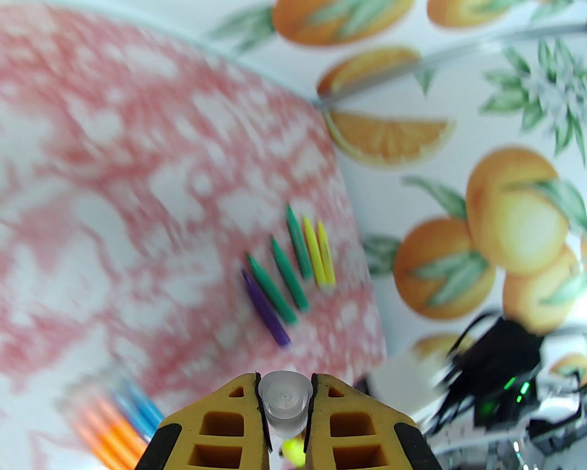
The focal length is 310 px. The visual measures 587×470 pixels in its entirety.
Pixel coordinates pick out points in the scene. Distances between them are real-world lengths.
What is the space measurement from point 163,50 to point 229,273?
30.4 centimetres

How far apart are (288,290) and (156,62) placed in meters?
0.358

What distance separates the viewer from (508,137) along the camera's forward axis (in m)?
0.560

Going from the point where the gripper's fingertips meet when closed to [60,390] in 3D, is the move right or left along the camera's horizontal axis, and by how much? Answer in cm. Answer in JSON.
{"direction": "left", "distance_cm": 16.0}

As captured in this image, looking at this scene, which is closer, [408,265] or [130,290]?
[130,290]

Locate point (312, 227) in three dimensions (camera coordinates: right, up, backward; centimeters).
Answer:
(4.7, 1.5, -54.5)

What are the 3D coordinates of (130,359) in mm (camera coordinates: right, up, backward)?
(-129, -101, -217)

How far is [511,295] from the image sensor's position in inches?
23.42

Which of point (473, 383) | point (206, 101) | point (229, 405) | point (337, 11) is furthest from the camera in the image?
point (337, 11)

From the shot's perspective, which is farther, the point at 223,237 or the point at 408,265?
the point at 408,265

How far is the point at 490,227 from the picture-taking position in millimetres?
615

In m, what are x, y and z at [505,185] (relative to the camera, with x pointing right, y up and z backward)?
(0.518, 0.122, -0.583)

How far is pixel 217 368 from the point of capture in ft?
0.959

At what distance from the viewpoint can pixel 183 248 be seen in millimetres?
300

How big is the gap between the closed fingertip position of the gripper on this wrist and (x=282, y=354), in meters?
0.314

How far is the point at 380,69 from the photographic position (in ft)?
2.157

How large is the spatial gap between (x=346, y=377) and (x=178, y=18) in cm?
66.0

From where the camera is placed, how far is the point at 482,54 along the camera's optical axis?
0.548 metres

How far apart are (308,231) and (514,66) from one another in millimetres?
684

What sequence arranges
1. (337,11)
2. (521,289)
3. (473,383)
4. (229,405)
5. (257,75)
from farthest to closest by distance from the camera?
(521,289)
(257,75)
(337,11)
(473,383)
(229,405)

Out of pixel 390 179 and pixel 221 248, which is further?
pixel 390 179

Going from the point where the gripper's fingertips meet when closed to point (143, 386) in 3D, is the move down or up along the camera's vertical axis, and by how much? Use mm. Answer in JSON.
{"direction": "down", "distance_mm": 81}

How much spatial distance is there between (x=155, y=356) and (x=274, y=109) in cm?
47.3

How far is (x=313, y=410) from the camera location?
0.069 meters

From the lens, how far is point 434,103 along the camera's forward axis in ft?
2.120

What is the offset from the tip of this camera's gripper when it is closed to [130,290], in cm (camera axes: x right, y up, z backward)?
(-12.7, 0.0, -14.6)

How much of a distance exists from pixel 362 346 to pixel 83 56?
678mm
